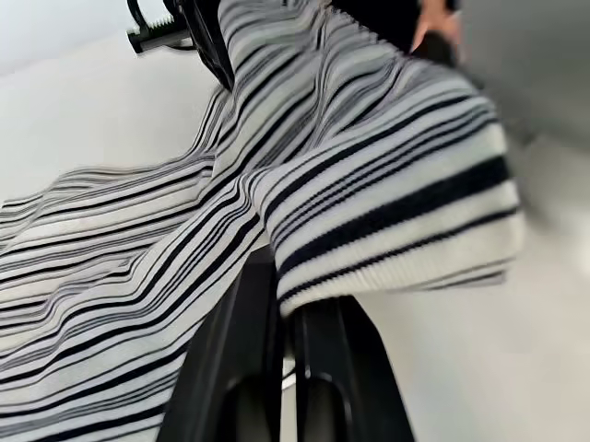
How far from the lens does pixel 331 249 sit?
64 mm

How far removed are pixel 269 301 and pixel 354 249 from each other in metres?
0.022

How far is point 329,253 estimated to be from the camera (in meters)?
0.063

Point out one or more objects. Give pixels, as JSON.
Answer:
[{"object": "striped fabric", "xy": [350, 193]}]

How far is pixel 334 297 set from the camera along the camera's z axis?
0.060m

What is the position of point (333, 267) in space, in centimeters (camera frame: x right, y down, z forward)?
(0.8, 0.7, 6.1)

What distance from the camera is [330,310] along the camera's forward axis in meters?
0.059

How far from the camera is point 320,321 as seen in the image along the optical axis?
57 millimetres

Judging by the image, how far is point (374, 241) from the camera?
0.205 feet

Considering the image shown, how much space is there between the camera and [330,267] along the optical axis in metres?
0.061

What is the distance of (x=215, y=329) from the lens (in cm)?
5.7

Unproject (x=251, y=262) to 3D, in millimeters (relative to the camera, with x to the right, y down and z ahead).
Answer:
(-11, 6, 67)
